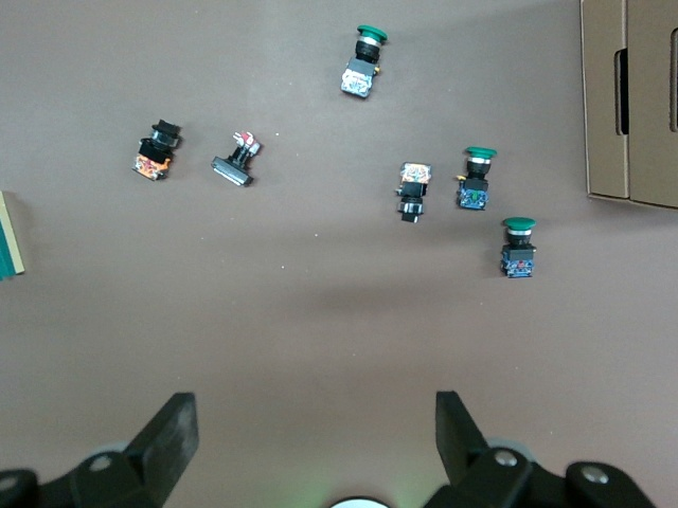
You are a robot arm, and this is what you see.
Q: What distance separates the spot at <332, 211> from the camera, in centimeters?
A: 56.8 cm
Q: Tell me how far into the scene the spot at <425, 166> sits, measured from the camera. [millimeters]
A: 526 mm
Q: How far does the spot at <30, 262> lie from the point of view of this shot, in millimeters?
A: 605 mm
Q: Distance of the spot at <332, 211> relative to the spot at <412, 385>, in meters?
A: 0.295 m
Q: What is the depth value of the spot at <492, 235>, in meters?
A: 0.567 m
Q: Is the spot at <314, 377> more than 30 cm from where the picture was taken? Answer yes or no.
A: Yes
